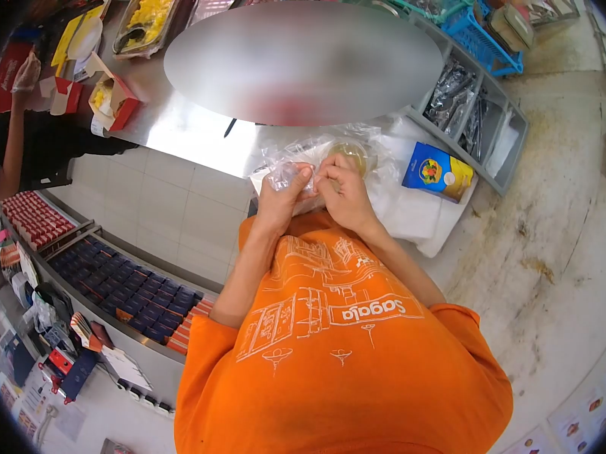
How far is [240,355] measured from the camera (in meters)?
0.209

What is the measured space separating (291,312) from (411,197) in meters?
0.442

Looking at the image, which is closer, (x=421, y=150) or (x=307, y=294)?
(x=307, y=294)

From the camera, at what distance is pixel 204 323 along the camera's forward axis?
315 mm

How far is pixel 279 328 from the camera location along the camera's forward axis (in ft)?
0.734

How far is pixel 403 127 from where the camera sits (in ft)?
1.565

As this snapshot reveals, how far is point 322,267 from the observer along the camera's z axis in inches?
12.29

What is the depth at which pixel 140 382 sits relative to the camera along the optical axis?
3.211 ft

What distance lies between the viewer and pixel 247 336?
235 millimetres

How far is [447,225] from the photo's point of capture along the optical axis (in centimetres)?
56.0

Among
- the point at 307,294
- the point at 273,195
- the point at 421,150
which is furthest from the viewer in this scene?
the point at 421,150

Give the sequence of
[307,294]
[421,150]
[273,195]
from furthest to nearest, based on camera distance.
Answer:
[421,150] → [273,195] → [307,294]

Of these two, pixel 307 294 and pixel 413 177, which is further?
pixel 413 177

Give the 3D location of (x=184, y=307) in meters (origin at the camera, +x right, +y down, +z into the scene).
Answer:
(-0.753, 0.508, 1.263)

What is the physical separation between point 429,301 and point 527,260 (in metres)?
0.359

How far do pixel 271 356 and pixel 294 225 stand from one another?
0.296 metres

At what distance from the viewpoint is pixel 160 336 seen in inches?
39.07

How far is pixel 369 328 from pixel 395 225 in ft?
1.290

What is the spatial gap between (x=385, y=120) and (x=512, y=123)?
1.409 ft

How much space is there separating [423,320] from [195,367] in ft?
0.950

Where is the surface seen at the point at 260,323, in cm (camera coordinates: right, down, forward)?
(-4.8, 10.9, 24.3)

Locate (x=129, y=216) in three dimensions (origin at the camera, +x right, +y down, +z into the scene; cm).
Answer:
(-138.4, -7.6, 146.1)
